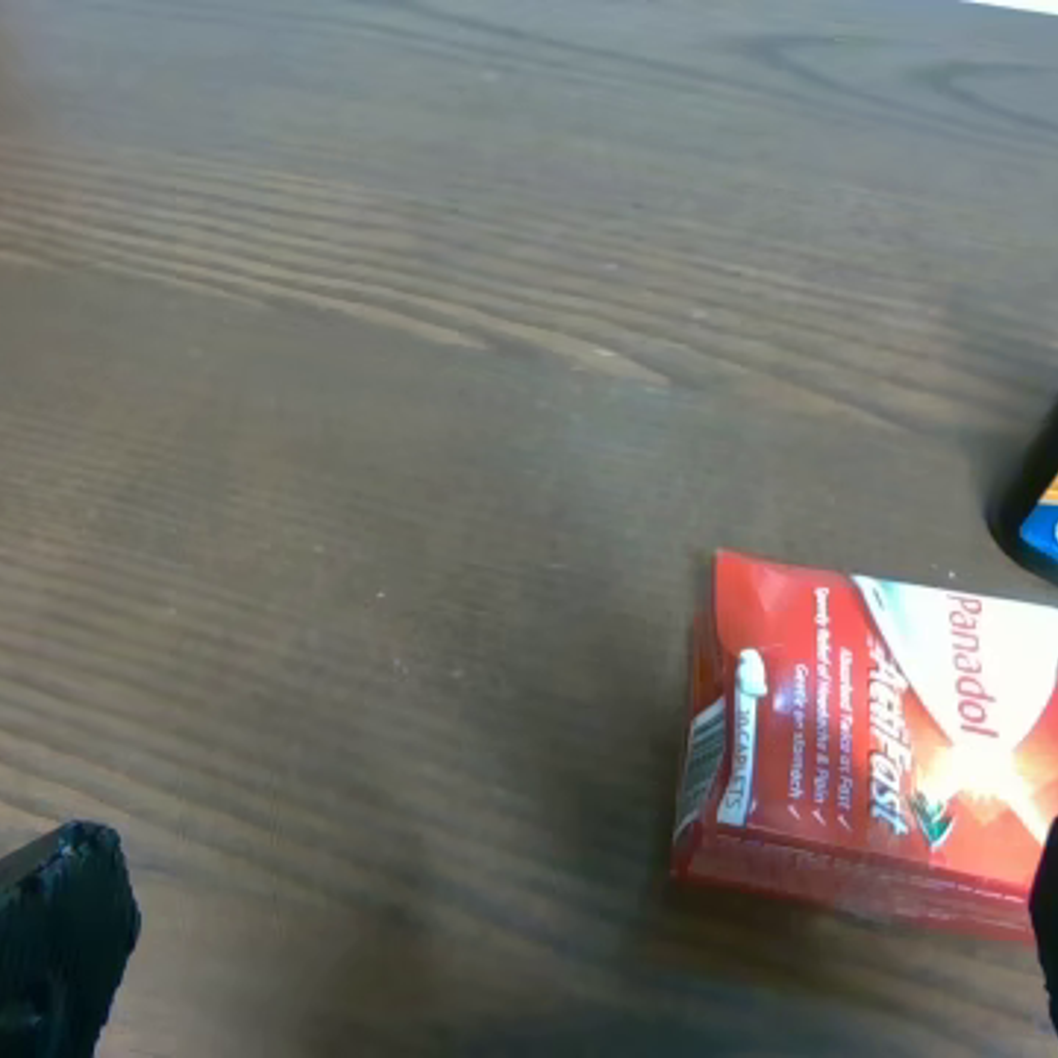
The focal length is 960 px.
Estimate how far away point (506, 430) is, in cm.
29.4
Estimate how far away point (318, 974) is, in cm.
19.6
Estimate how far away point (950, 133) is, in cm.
41.7
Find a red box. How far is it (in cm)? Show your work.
Pixel: (889, 730)
Endpoints: (860, 912), (915, 587)
Span in pixels = √((915 - 860)² + (912 - 587)²) = 330 px
Physical span ≈ 7.3 cm
Distance = focal length × physical span / span in pixels = 960 × 7.3 / 330 = 21.2 cm
